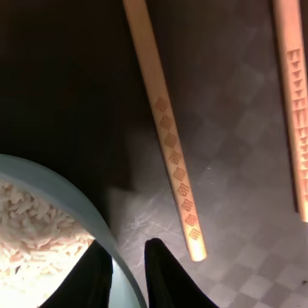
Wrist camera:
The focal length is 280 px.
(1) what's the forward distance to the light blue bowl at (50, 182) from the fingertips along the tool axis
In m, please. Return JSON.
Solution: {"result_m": 0.016}
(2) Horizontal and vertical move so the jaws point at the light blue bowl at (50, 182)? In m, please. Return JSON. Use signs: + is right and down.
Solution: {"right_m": -0.026, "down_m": -0.018}
